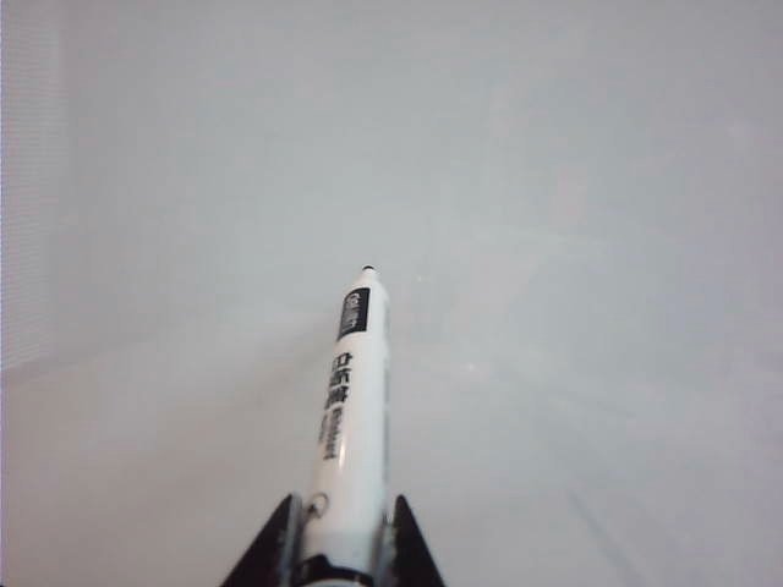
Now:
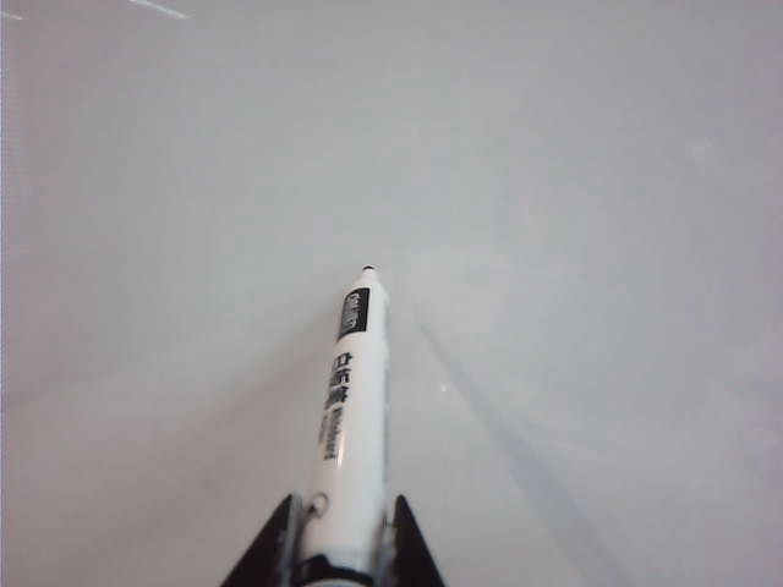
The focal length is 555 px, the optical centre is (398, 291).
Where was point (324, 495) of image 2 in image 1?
on the gripper
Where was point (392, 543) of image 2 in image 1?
on the gripper
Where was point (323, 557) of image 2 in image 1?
on the gripper
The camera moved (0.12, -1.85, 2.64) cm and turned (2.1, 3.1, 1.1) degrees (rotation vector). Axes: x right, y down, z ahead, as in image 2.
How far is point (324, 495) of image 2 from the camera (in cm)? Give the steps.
Same point in image 1: it moves with the camera, so can't triangulate
Depth ~ 9.5 cm
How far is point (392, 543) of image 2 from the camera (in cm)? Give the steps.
Same point in image 1: it moves with the camera, so can't triangulate
Depth ~ 8.4 cm
